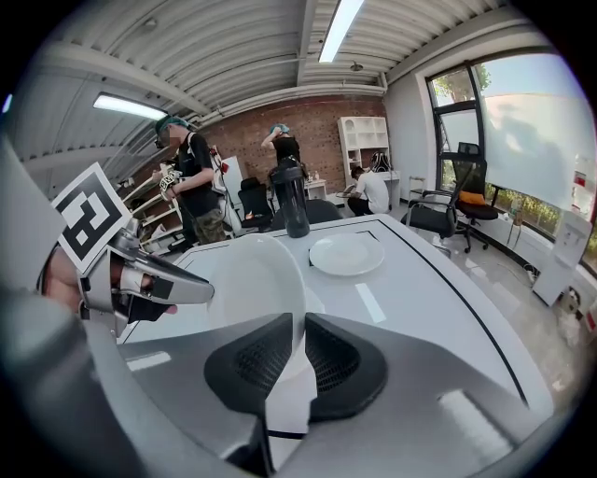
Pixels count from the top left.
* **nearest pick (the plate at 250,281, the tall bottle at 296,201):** the plate
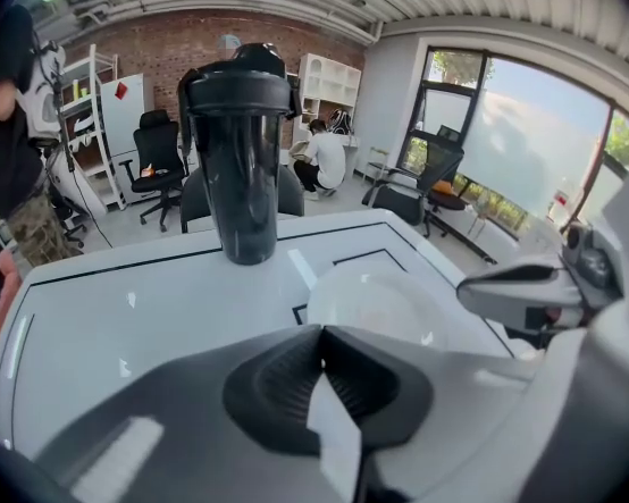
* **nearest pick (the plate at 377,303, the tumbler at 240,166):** the tumbler
